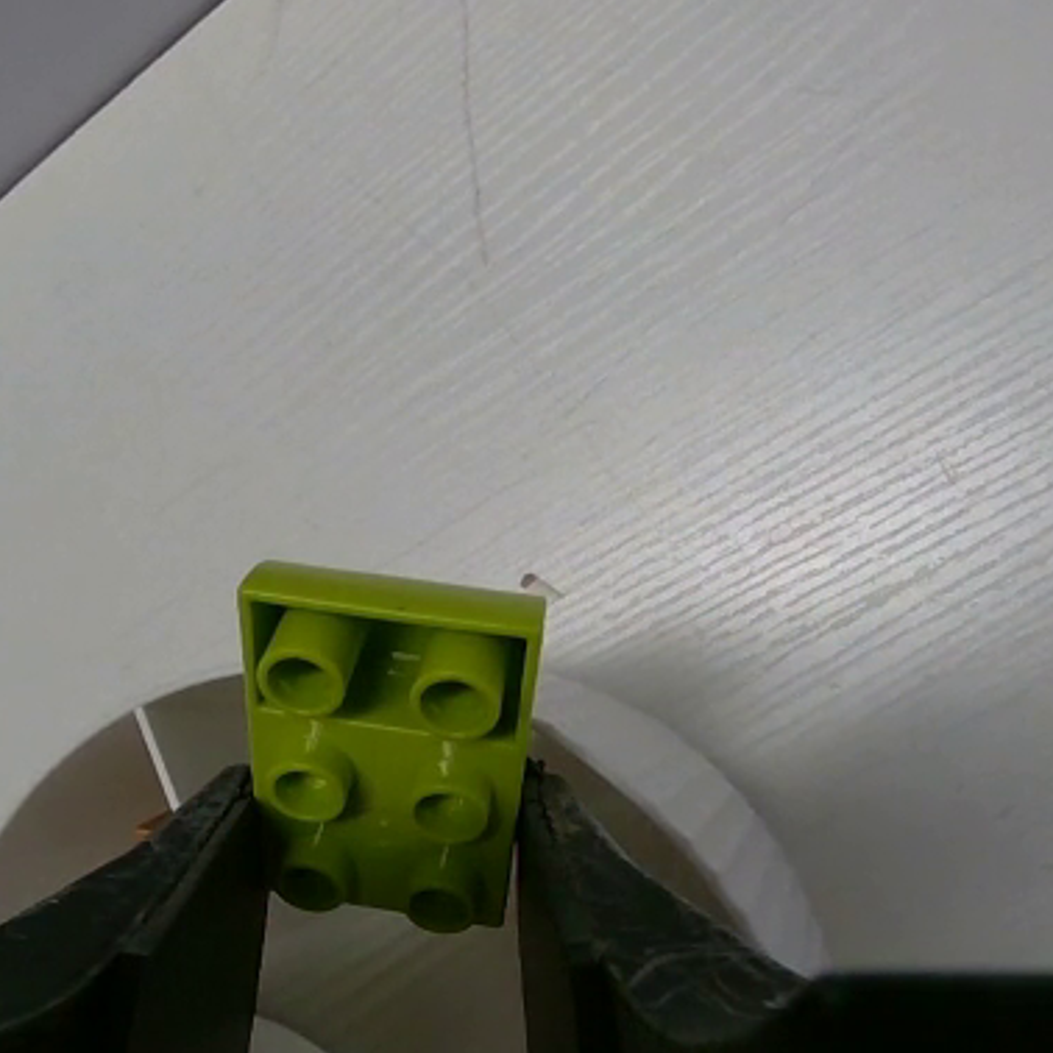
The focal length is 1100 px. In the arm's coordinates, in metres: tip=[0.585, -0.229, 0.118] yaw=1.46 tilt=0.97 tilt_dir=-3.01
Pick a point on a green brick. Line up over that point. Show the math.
Green brick: pixel (388, 689)
Spot straight below the gripper: (394, 796)
Error right in the picture ≈ 0.009 m
Error up in the picture ≈ 0.014 m
Picture right, in the arm's axes = (cos(yaw), sin(yaw)) = (cos(1.46), sin(1.46)) = (0.111, 0.994)
Picture up, in the arm's axes = (-sin(yaw), cos(yaw)) = (-0.994, 0.111)
Move = error right × picture right + error up × picture up = 0.009 × (0.111, 0.994) + 0.014 × (-0.994, 0.111) = (-0.013, 0.010) m
New position = tip + move = (0.585, -0.229) + (-0.013, 0.010) = (0.572, -0.219) m
Distance to move = √((-0.013)² + 0.010²) = 0.016 m
Lined up already (within 0.02 m)? 0.016 < 0.02, so yes
